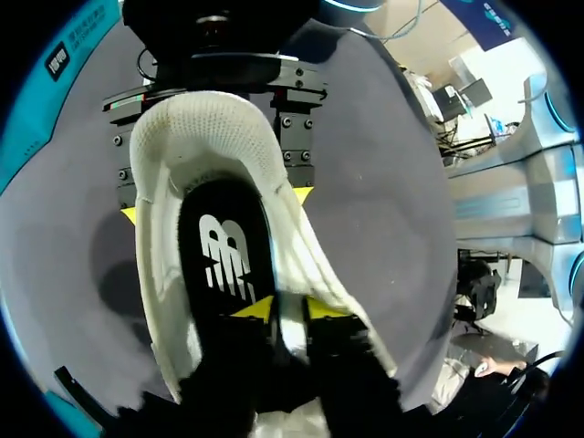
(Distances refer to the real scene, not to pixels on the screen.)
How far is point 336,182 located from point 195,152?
0.14 metres

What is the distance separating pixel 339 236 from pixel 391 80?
1.072ft

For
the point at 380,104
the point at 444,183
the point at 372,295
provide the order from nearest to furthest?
the point at 372,295 → the point at 380,104 → the point at 444,183

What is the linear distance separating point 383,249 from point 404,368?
0.23 metres

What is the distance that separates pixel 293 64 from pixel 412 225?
0.24 meters

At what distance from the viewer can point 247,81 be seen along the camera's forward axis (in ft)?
0.24

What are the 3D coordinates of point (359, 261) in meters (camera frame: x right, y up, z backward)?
(0.072, -0.039, -0.189)

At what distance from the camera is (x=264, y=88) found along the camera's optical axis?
3.18 inches

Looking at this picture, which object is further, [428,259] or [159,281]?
[428,259]

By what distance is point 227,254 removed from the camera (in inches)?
4.52

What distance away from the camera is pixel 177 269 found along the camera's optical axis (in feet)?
0.31

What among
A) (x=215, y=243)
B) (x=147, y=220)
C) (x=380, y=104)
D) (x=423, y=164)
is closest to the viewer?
(x=147, y=220)

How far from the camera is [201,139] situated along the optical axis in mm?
65

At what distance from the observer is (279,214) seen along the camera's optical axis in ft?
0.28

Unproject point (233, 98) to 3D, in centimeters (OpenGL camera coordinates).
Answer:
(-2.0, 4.4, -5.5)

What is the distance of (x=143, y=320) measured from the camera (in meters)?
0.12

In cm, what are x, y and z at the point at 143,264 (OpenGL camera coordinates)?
(-6.0, -1.7, -6.2)

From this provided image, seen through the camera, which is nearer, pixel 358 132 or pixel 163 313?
pixel 163 313

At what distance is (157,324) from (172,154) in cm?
7.4

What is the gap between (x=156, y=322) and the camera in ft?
0.20

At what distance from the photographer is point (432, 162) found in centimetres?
26.4

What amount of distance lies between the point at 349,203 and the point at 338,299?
125mm

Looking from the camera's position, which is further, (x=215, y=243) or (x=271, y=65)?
(x=215, y=243)
